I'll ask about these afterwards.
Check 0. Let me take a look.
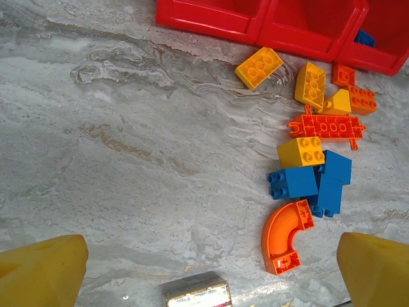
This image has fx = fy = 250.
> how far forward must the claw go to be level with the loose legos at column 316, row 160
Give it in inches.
7.0 in
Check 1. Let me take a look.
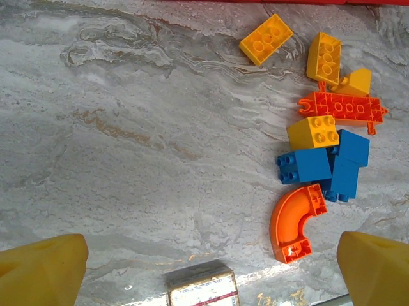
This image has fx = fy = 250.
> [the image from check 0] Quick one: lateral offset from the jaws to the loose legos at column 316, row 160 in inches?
right: 4.6 in
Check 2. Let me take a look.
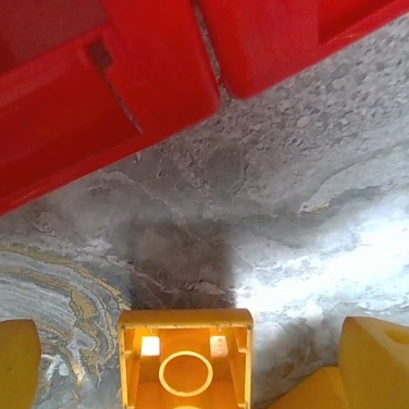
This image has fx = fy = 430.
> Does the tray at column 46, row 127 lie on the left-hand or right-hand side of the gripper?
left
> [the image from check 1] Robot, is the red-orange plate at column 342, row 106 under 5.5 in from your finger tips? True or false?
false
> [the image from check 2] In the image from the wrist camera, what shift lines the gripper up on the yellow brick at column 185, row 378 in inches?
left: 0.0 in / down: 0.7 in
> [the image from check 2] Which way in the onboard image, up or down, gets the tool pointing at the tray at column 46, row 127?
up
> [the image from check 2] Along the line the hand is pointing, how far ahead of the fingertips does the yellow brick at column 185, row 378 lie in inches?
0.2 in
